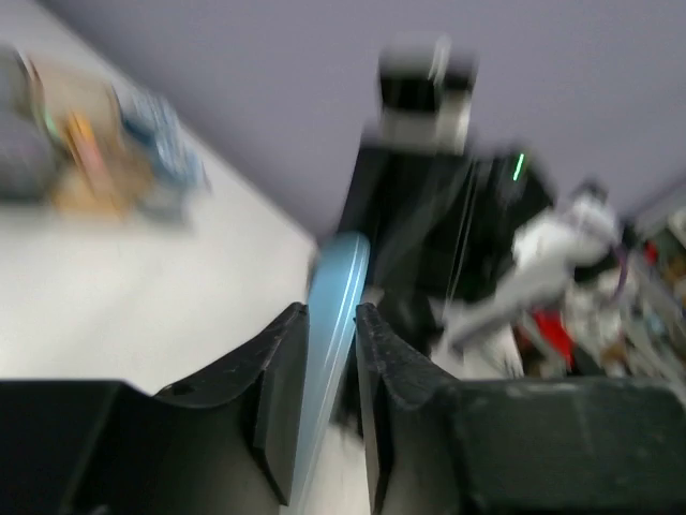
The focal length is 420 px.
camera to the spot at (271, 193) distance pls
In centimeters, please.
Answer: About 78.5cm.
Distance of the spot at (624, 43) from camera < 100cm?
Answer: Yes.
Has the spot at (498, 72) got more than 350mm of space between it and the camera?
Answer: Yes.
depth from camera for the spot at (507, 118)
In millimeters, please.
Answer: About 662mm.
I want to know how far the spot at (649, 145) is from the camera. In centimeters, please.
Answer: About 64.9cm.
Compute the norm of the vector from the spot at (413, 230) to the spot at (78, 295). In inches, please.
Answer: About 12.6in.
